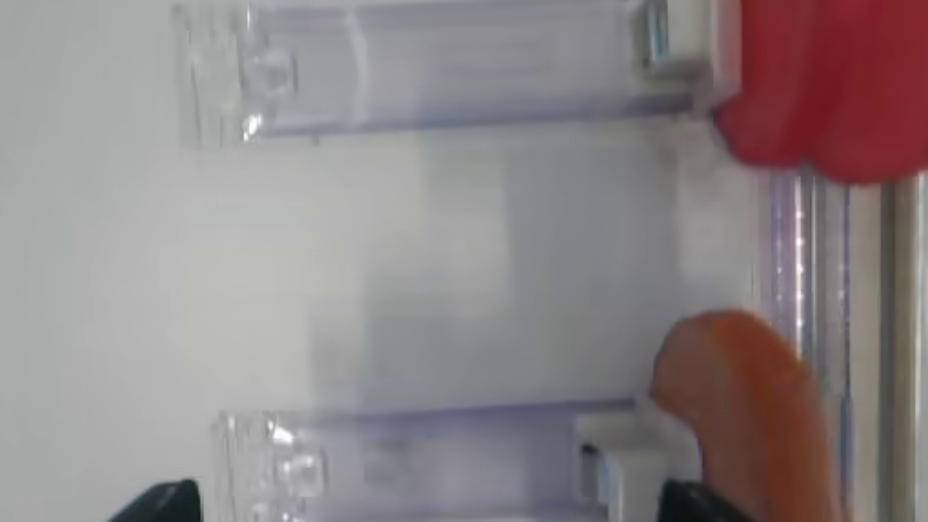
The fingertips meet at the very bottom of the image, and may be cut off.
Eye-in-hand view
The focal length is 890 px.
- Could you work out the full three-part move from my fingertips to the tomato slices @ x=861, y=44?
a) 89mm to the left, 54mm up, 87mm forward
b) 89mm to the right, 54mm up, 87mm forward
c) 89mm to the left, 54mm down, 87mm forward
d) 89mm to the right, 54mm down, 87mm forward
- b)
